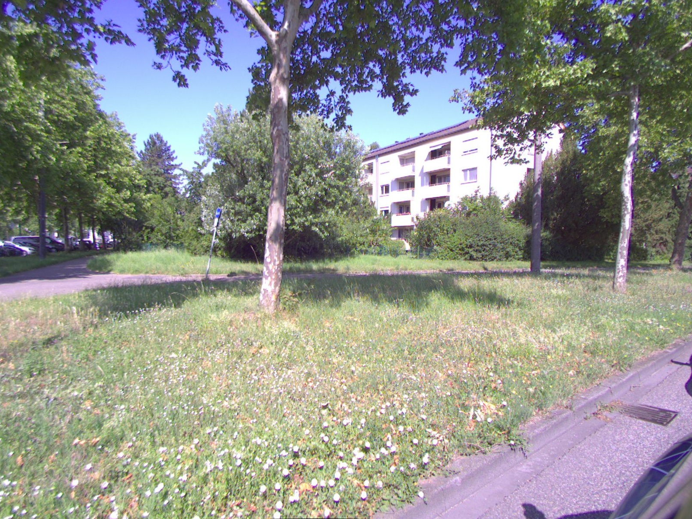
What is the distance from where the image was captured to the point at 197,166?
2910 centimetres

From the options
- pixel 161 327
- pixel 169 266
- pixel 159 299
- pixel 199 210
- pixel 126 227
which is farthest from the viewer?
pixel 126 227

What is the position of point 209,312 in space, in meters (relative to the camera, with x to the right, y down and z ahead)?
(-2.45, 0.92, 7.61)

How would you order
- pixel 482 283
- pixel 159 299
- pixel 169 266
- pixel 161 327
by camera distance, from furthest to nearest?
pixel 169 266, pixel 482 283, pixel 159 299, pixel 161 327

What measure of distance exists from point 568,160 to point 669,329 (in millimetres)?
34958

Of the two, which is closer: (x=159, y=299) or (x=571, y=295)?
(x=159, y=299)

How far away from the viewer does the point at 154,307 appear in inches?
334

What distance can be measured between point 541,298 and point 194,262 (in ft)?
54.3

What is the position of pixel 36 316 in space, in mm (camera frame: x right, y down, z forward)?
(-5220, 921, 6925)

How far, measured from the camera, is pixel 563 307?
31.7ft

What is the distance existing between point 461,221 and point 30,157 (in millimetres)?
27629

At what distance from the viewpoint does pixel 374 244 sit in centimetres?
3137

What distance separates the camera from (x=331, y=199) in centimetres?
2333

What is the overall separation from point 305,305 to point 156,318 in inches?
107

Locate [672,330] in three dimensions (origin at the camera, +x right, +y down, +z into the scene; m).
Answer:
(5.23, 1.10, 7.28)

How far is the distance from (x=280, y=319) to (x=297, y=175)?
1746 centimetres

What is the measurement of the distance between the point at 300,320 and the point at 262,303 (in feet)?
3.22

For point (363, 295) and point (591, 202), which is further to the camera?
point (591, 202)

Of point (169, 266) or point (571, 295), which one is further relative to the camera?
point (169, 266)

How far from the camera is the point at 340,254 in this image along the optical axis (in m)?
29.6

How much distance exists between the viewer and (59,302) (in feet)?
28.3

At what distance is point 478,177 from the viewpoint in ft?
138

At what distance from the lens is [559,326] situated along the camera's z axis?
7.41 m
